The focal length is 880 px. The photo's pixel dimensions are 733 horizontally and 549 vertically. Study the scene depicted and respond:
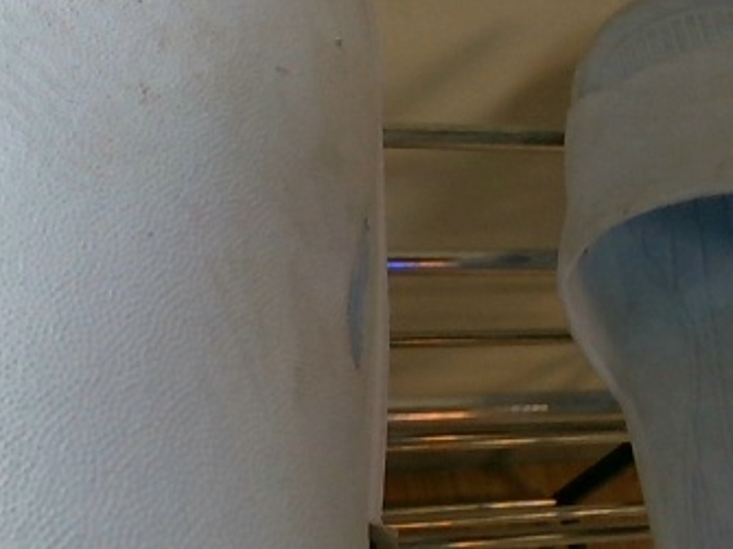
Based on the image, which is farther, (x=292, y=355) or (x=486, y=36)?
(x=486, y=36)

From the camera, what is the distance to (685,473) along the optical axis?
0.25 meters

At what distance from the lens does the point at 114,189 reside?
7.3cm

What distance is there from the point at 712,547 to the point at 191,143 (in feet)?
0.70

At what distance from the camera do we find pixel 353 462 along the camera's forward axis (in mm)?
79

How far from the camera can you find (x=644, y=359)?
0.27 m

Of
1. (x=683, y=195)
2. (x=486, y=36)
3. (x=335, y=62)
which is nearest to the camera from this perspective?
(x=335, y=62)

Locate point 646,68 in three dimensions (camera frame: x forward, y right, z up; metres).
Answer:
(0.289, 0.084, 0.062)

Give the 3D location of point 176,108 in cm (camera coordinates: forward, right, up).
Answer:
(7.9, -1.7, 1.5)

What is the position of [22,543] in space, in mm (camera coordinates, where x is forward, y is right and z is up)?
(57, -24, -19)

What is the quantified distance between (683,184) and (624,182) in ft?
0.06

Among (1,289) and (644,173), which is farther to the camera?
(644,173)

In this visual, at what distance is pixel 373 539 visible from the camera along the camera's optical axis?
8.2 cm

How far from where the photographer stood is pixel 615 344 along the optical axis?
0.897 ft

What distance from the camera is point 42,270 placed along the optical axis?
0.07 metres

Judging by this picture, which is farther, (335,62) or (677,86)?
(677,86)

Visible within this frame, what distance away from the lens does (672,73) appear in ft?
0.92

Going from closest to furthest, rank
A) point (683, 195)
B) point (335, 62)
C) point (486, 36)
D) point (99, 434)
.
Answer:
point (99, 434) → point (335, 62) → point (683, 195) → point (486, 36)

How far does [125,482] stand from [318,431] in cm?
1.9

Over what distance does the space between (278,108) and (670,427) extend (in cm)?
20.9

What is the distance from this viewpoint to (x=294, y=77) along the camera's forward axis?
0.09 m
